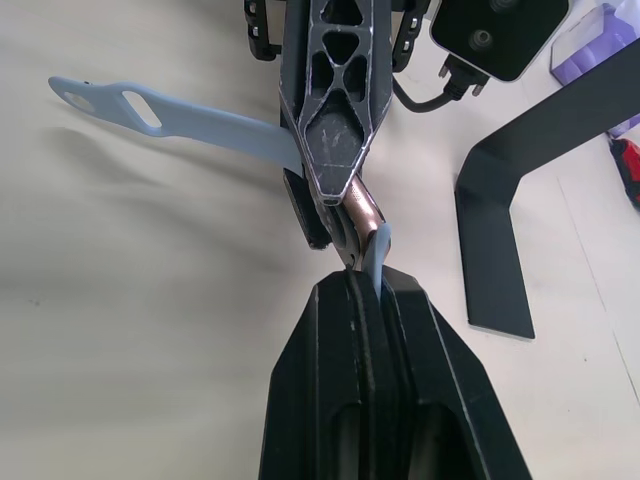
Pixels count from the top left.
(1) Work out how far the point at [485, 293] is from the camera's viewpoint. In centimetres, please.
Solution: 23.6 centimetres.
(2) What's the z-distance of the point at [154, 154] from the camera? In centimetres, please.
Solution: 16.6 centimetres.
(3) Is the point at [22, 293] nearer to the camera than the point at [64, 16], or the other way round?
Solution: The point at [22, 293].
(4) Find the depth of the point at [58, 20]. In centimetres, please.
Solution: 17.0 centimetres.
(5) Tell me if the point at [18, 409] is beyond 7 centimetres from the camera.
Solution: Yes.
